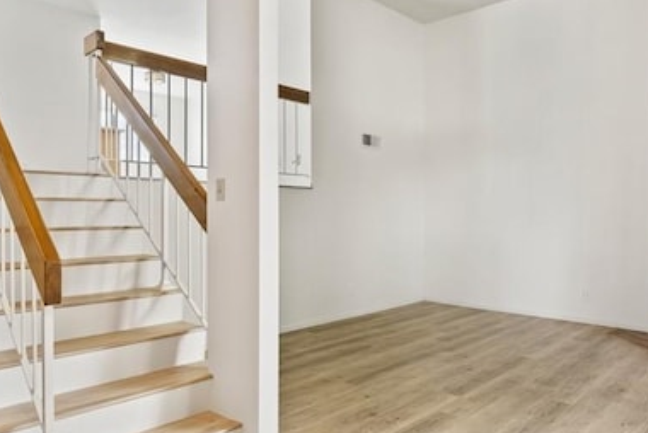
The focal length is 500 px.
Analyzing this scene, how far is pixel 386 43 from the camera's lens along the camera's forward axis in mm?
5316

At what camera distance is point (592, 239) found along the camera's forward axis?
14.5 ft

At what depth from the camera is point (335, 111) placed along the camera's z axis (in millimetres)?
4799

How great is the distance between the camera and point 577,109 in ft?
14.7

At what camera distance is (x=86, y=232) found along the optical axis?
3.03 metres

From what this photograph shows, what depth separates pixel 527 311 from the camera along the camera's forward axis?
4.86 metres

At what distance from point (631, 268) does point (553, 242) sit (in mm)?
698

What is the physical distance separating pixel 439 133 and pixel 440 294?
181 centimetres

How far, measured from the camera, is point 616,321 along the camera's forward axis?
169 inches

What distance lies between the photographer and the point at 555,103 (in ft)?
15.2

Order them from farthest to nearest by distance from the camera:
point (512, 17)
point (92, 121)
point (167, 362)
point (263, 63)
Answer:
1. point (512, 17)
2. point (92, 121)
3. point (167, 362)
4. point (263, 63)

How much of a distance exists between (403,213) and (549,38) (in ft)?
7.48

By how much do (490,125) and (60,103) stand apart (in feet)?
14.6

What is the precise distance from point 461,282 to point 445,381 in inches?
97.0

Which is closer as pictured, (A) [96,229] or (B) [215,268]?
(B) [215,268]

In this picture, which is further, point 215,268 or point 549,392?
point 549,392

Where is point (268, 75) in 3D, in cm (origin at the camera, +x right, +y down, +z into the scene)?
(-24, -61, 216)

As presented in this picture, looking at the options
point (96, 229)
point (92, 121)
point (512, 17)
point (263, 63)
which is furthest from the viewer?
point (512, 17)

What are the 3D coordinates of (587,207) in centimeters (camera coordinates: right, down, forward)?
(242, -9, 445)

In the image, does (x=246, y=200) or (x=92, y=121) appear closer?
(x=246, y=200)

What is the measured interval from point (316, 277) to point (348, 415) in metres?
2.08

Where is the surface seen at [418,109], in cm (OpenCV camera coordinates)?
(111, -124, 570)

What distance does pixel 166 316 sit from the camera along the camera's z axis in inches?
111
